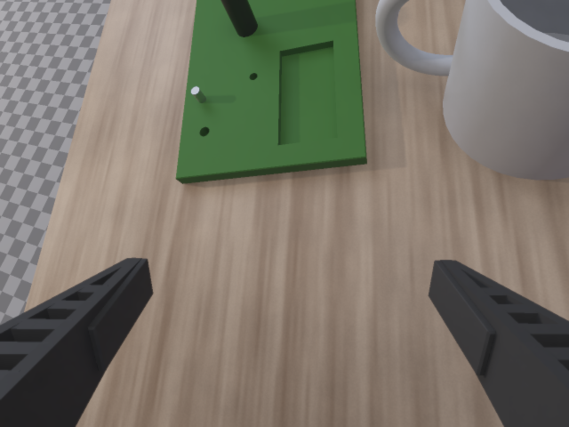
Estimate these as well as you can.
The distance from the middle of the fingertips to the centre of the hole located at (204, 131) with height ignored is 0.13 m.
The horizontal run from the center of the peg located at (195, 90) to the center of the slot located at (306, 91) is 0.07 m.
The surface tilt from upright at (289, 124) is 90°.
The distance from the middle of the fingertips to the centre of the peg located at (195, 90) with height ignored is 0.15 m.
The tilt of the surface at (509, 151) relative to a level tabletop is 90°.
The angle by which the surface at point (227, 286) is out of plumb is 90°.
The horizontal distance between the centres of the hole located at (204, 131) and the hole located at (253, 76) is 0.05 m.
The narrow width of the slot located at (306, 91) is 0.03 m.
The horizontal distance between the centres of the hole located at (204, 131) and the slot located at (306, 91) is 0.07 m.
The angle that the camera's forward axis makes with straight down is 24°.
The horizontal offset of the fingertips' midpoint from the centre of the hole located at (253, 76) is 0.14 m.
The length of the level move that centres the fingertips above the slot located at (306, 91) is 0.12 m.
